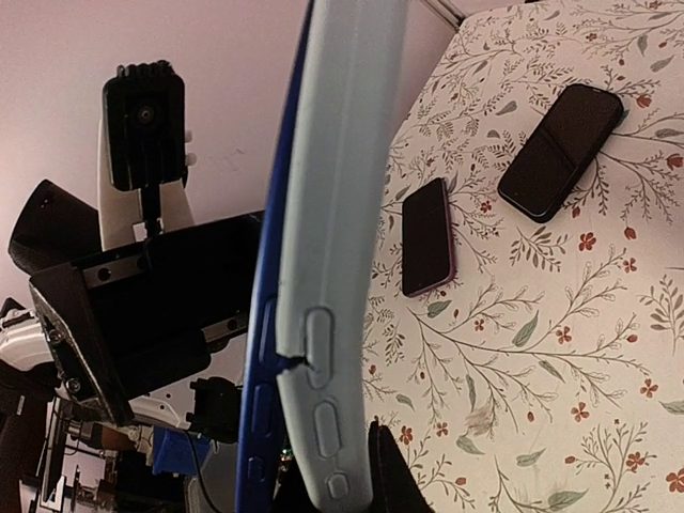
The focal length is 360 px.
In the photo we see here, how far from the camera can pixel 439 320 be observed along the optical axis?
362 millimetres

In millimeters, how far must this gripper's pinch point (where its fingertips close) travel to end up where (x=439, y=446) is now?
253

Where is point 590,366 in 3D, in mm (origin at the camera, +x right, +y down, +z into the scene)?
(180, 81, 217)

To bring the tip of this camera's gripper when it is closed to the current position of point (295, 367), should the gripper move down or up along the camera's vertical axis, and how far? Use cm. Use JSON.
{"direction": "up", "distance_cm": 3.7}

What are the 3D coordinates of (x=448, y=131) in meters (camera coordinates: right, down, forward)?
(0.143, -0.168, 0.466)

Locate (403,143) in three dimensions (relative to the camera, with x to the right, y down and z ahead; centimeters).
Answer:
(9.4, -17.5, 55.2)

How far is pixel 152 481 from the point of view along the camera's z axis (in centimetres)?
269.8

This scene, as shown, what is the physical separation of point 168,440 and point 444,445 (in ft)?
2.139

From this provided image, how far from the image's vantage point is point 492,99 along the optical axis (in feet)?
1.347

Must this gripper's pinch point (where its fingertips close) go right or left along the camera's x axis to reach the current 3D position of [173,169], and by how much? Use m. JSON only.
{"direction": "left", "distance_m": 0.078}

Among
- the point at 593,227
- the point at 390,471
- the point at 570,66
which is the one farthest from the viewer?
the point at 570,66

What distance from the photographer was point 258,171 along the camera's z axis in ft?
1.954

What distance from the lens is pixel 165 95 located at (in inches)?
5.15

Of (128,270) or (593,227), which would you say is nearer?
(128,270)

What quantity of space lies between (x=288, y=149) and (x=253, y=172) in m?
0.581

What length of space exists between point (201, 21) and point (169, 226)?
480 mm

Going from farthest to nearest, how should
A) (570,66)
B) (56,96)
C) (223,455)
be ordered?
(223,455)
(56,96)
(570,66)

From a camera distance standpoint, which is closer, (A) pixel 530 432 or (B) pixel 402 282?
(A) pixel 530 432

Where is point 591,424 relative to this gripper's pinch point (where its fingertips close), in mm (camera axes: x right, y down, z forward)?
(173, 67, 104)

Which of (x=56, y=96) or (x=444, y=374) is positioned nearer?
(x=444, y=374)

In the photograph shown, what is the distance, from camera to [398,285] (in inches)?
17.16

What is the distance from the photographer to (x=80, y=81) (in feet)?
1.386

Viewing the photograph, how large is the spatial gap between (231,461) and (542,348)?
2.030 ft

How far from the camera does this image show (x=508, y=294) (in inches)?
12.00

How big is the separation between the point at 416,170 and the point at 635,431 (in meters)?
0.411

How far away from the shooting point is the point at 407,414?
34.4 cm

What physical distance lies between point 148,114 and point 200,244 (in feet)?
0.207
